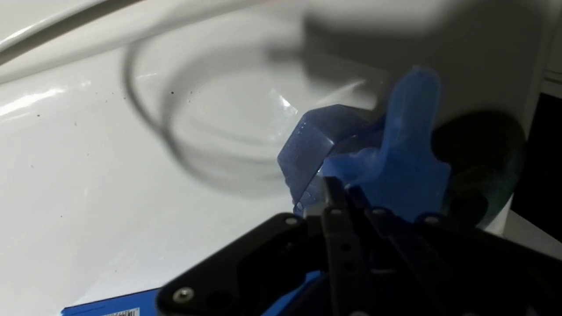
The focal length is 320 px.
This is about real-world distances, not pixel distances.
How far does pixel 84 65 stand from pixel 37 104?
3.9 cm

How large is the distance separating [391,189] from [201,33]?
0.522 feet

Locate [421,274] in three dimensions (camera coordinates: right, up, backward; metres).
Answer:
(0.037, -0.031, -0.087)

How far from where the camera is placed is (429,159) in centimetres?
17.0

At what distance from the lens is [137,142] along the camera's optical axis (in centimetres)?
23.6

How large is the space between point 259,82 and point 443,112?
0.210m

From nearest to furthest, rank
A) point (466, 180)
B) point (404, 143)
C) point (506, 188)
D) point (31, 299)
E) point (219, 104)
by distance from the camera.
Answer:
point (404, 143)
point (219, 104)
point (31, 299)
point (466, 180)
point (506, 188)

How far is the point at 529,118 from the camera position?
402 mm

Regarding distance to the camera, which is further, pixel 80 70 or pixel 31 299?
pixel 31 299

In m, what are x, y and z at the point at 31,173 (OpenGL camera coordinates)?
(-0.172, -0.009, -0.220)

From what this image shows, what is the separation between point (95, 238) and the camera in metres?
0.262

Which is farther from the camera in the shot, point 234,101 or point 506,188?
point 506,188

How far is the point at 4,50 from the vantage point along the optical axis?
19.9 cm

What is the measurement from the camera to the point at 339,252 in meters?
0.096

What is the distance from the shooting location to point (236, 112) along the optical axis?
254mm

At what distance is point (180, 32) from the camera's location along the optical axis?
0.701 feet

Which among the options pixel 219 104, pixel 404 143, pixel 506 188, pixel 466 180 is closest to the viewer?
pixel 404 143

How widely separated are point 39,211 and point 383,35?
0.299 metres

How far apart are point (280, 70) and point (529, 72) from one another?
0.978 feet

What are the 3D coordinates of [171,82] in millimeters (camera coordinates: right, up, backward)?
(-78, 54, -225)

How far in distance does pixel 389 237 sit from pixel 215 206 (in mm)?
210

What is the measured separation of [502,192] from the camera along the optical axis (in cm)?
42.6

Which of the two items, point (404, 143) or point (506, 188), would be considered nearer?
point (404, 143)
